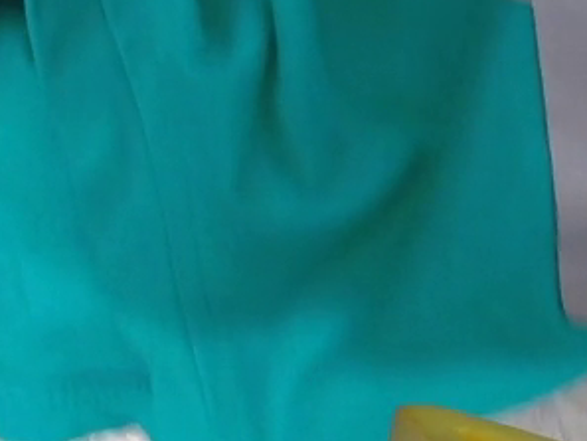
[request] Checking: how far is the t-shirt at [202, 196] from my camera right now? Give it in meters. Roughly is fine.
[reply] 0.14 meters
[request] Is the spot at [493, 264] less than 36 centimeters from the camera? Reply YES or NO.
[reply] YES
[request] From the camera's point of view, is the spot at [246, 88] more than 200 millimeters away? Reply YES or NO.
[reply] NO
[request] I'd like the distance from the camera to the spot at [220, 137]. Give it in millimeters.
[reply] 141 millimeters
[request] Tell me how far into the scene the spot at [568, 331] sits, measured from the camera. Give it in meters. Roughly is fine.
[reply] 0.16 meters
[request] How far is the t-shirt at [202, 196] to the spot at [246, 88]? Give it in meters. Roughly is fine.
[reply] 0.02 meters
